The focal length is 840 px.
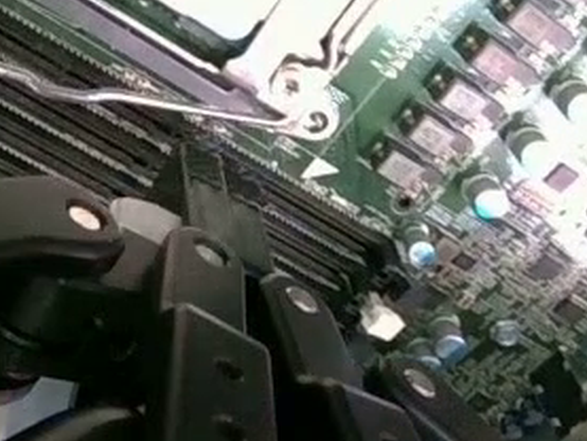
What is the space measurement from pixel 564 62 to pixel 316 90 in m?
0.055

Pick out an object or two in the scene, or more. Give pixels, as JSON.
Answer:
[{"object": "thin wire lever", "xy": [126, 98]}]

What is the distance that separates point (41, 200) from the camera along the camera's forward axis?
4.17 inches

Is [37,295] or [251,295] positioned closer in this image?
[37,295]

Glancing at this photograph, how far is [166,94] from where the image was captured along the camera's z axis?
192mm

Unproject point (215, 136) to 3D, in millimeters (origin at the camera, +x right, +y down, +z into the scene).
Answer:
(-19, -20, 199)

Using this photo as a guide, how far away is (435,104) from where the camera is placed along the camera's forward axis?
0.199 metres

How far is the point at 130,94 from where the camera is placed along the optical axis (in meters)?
0.188

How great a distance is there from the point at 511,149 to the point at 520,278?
0.137 feet

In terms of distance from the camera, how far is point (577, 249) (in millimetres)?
228

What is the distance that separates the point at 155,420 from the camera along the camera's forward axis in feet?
0.262

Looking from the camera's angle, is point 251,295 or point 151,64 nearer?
point 251,295

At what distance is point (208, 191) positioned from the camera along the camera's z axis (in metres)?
0.145

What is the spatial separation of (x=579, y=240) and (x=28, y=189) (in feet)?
0.524

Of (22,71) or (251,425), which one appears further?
(22,71)

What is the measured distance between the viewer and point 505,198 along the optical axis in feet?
0.681

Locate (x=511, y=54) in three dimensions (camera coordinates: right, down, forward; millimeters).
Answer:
(45, -35, 191)
